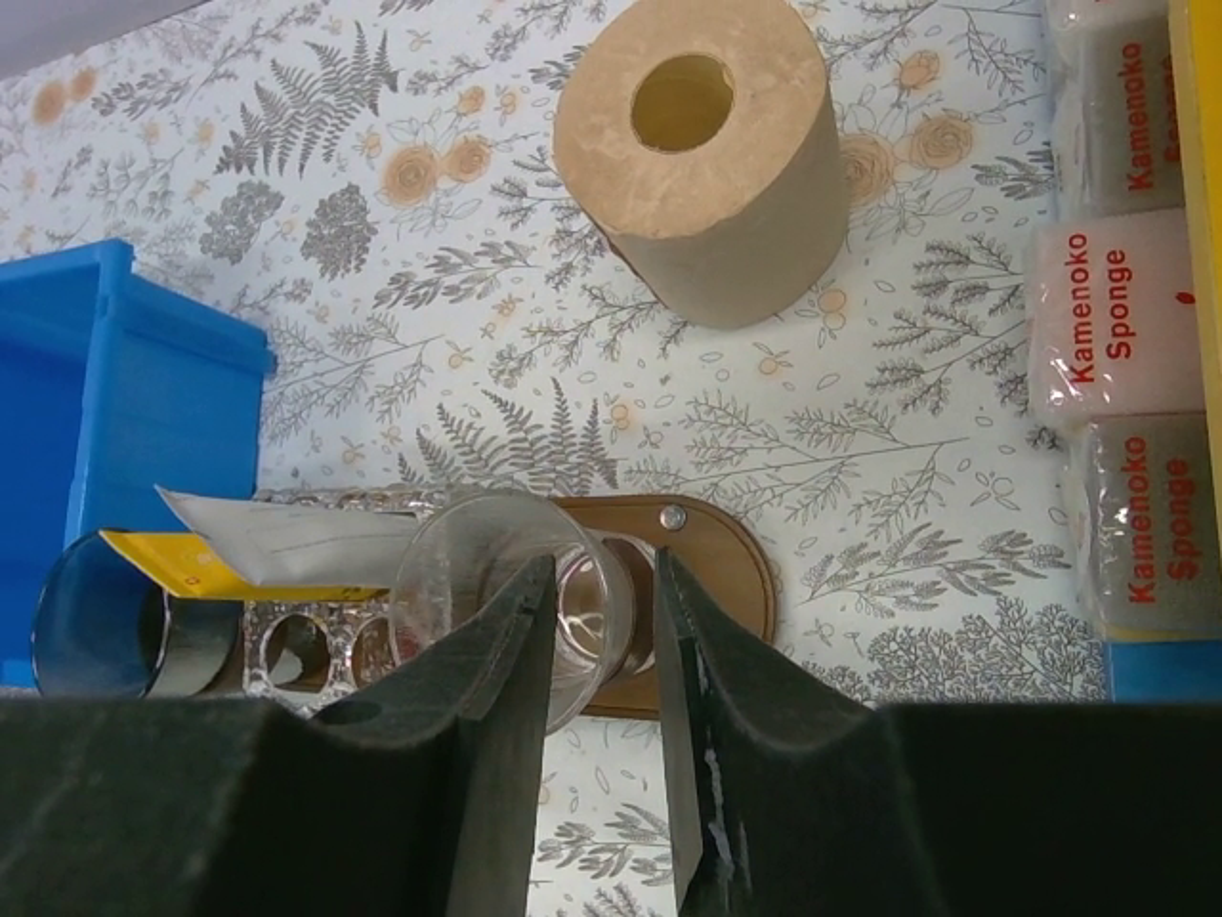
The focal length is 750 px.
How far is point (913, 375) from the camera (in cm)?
33.7
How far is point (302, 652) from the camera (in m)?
0.32
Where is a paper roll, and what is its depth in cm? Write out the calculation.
Pixel: (697, 153)
Endpoints: (565, 186), (837, 138)
Size in the image = √((837 - 565)² + (186 - 138)²) = 276 px
Real size ≈ 10.5 cm
Distance from the camera = focal length × real size / size in the image = 750 × 10.5 / 276 = 28.5 cm
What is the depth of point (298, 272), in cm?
48.1
